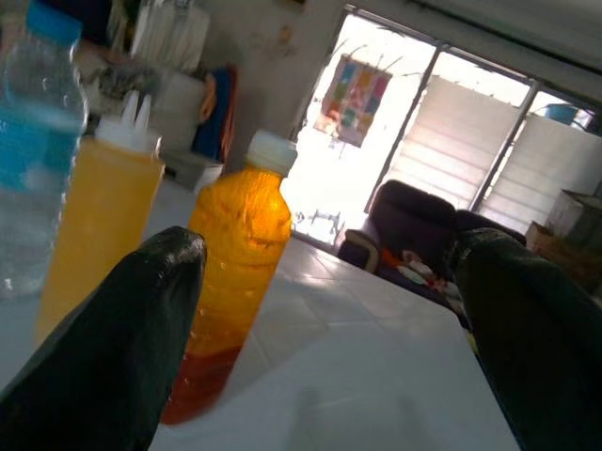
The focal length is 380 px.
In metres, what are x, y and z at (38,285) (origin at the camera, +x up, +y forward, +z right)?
(-0.050, 0.292, -0.203)

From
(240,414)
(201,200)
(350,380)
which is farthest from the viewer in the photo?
(350,380)

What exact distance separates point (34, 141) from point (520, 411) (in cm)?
28.8

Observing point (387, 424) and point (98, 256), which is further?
point (387, 424)

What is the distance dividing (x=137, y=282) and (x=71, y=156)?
0.25m

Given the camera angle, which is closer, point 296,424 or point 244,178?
point 244,178

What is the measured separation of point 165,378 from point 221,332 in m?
0.17

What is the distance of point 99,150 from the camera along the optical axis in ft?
0.70

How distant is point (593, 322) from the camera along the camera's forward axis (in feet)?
0.20

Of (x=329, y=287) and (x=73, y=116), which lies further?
(x=329, y=287)

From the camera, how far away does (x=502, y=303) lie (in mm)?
76

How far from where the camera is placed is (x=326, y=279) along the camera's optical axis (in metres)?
0.63

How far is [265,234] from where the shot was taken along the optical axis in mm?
219

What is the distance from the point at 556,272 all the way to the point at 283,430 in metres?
0.28

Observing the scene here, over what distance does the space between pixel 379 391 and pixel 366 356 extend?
0.06 m

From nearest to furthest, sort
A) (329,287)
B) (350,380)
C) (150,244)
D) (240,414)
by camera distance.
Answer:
(150,244) → (240,414) → (350,380) → (329,287)

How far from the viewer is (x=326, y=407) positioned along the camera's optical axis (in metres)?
0.34

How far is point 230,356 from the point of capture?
0.25m

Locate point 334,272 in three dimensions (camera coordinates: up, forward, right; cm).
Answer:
(-9.3, 67.0, 6.2)

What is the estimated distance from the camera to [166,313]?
70mm

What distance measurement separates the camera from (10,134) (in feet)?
0.78

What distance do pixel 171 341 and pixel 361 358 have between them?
0.41m

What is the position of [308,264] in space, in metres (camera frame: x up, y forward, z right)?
(-0.076, 0.655, 0.016)
